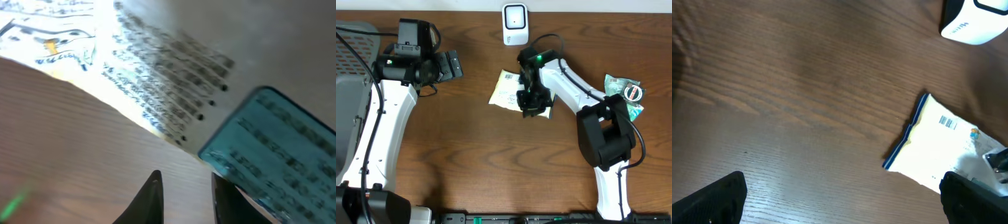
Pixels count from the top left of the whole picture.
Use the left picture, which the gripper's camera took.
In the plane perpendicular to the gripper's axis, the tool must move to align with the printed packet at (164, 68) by 7 mm left and 51 mm up.
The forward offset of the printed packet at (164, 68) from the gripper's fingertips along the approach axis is 19 mm.
